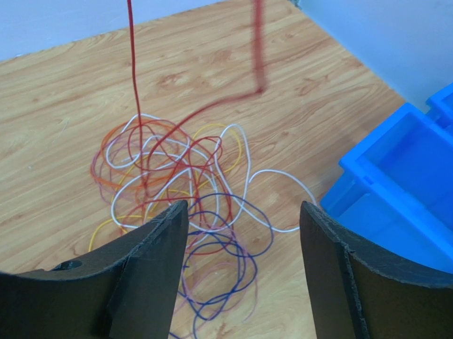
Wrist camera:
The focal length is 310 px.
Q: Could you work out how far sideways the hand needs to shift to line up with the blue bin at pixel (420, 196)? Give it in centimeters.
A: 25.4 right
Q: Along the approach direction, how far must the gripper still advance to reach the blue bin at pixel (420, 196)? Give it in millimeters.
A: 179
